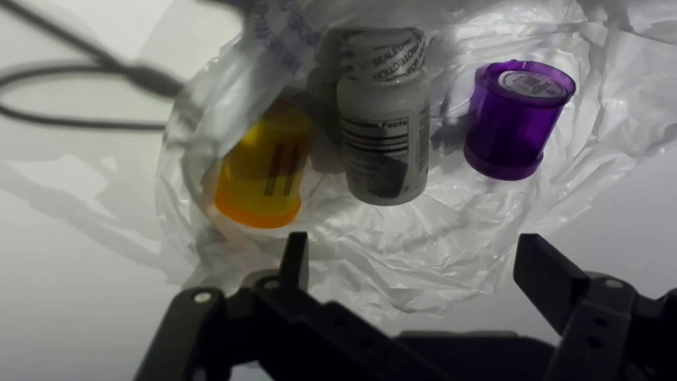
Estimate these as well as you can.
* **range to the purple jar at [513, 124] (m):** 0.199
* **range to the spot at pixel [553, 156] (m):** 0.259
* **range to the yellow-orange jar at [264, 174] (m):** 0.196
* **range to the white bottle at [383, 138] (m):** 0.183
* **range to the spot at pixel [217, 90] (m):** 0.162
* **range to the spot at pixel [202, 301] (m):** 0.105
